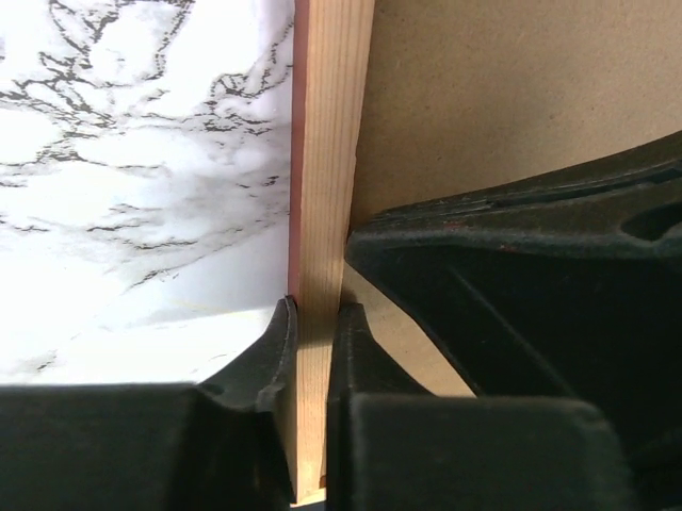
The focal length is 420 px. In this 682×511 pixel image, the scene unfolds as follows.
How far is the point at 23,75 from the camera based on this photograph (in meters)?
0.095

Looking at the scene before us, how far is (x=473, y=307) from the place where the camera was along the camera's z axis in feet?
0.318

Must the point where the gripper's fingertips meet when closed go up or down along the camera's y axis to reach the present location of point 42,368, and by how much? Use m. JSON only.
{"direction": "down", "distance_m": 0.019}

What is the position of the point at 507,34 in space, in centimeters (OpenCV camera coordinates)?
(4.5, -6.2, 11.3)

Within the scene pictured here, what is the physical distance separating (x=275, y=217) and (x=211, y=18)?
2.26 inches

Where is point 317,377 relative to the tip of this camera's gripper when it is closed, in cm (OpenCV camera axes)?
(-0.3, 2.4, 0.2)

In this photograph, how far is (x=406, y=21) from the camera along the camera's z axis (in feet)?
0.342

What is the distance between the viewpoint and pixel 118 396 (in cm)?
3.8

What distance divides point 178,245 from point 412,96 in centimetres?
8.3

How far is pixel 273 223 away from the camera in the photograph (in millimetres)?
135

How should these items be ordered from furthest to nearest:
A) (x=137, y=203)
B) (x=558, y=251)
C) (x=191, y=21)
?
(x=137, y=203) → (x=191, y=21) → (x=558, y=251)

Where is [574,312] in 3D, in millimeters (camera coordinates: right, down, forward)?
(41, 9, 74)

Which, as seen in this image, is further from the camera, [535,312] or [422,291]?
[422,291]

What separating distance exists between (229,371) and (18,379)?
4.27 inches

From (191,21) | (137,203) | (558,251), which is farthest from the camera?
(137,203)

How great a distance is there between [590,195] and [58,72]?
0.118m

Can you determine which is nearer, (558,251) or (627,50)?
(558,251)

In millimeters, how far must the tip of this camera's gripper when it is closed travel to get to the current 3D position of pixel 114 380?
84

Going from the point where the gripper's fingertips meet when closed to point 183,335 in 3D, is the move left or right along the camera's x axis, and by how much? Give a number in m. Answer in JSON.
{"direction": "left", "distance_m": 0.052}

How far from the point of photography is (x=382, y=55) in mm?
107

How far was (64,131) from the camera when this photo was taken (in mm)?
103

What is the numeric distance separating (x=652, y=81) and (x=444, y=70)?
0.077m

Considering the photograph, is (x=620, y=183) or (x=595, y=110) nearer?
(x=620, y=183)

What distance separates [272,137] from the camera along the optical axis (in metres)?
0.119

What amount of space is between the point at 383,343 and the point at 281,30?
82mm

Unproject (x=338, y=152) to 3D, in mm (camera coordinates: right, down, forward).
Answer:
(-1, -28, 109)

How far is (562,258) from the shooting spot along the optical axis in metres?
0.070
